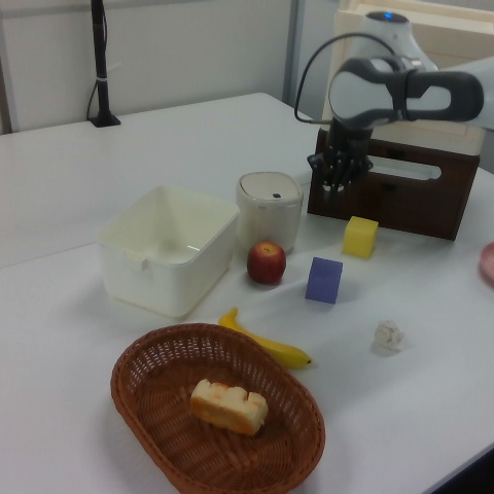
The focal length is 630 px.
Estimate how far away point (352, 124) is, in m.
0.911
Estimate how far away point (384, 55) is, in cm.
95.9
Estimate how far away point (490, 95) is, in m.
0.750
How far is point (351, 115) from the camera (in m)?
0.897
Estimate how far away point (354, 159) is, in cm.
112.0
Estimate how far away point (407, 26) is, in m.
0.948
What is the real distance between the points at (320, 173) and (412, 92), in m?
0.340
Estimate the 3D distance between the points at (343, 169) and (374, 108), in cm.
27.9
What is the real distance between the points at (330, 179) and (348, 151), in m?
0.080
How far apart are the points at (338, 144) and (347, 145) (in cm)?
1.6
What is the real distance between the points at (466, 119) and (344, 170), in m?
0.382
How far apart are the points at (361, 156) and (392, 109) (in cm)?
29.0
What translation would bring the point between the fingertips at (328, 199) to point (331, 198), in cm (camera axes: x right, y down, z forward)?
0.5, -0.1, -0.7
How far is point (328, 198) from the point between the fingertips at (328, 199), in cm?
1.8
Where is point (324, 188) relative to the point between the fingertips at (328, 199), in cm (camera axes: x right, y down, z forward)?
-0.9, -1.8, -2.1
